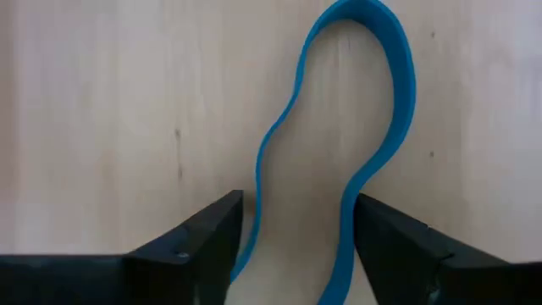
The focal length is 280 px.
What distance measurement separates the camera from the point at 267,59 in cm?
10.6

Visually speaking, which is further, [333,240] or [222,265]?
[333,240]

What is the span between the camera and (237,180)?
0.350ft

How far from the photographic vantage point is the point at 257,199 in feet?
0.347

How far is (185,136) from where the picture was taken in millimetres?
108

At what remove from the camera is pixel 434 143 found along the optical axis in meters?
0.102

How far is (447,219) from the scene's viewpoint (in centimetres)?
10.2

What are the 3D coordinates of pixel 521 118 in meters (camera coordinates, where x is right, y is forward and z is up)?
(0.091, 0.100, 0.014)

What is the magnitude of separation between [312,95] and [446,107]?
50 mm

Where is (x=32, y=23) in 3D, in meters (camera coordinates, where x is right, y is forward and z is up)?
(-0.099, 0.112, 0.054)

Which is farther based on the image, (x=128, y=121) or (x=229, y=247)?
(x=128, y=121)

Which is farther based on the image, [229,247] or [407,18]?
[407,18]

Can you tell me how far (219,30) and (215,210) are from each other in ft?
0.230

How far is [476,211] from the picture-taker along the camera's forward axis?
10.1 cm

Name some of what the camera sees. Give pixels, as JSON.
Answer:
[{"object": "blue rubber band", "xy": [404, 102]}]

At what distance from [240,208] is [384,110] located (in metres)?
0.064

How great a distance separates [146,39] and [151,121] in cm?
3.3

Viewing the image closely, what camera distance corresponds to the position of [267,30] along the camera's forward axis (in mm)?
106
